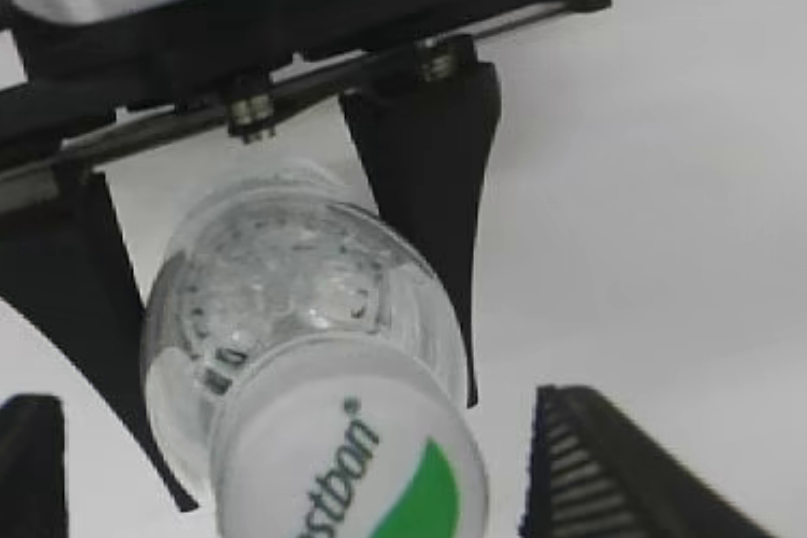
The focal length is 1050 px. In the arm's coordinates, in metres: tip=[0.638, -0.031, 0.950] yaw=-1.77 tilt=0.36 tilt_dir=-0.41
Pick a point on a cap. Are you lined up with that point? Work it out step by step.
Cap: at (354, 506)
Where the gripper would land: (305, 470)
Offset right in the picture ≈ 0.005 m
Offset up in the picture ≈ -0.002 m
Picture right, in the arm's axes = (cos(yaw), sin(yaw)) = (cos(-1.77), sin(-1.77)) = (-0.198, -0.980)
Picture up, in the arm's axes = (-sin(yaw), cos(yaw)) = (0.980, -0.198)
Move = offset right × picture right + offset up × picture up = 0.005 × (-0.198, -0.980) + (-0.002) × (0.980, -0.198) = (-0.003, -0.005) m
Goal = tip + move = (0.638, -0.031) + (-0.003, -0.005) = (0.635, -0.036) m
Distance to move = √((-0.003)² + (-0.005)²) = 0.006 m
Lined up (within 0.02 m)? 0.006 < 0.02, so yes
